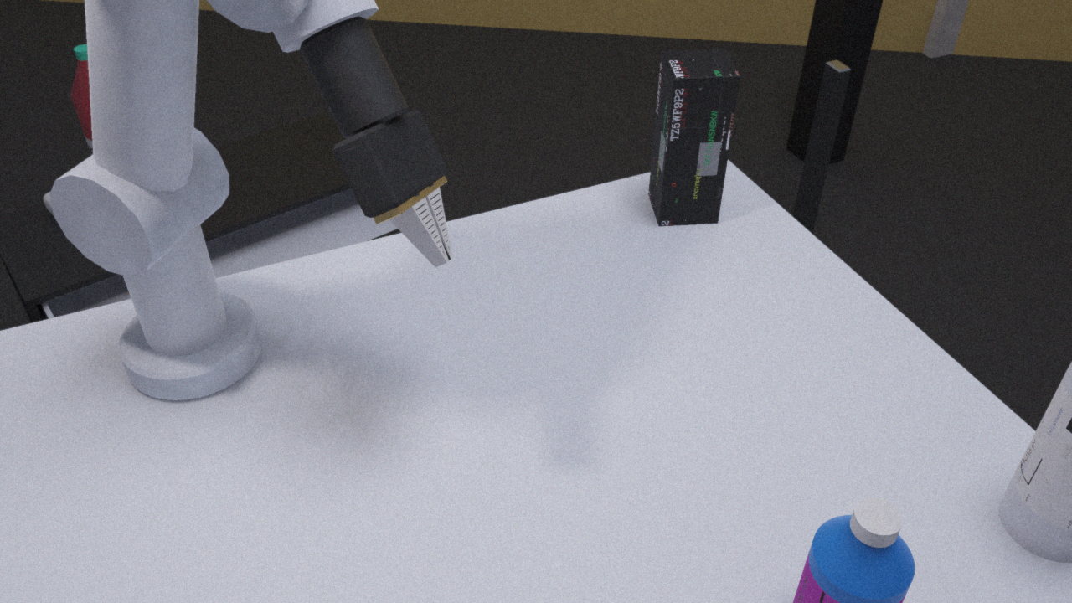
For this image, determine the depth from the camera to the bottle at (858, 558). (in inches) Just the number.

23.7

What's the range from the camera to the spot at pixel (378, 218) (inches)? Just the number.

25.7

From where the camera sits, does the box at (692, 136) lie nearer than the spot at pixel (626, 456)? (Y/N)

N.

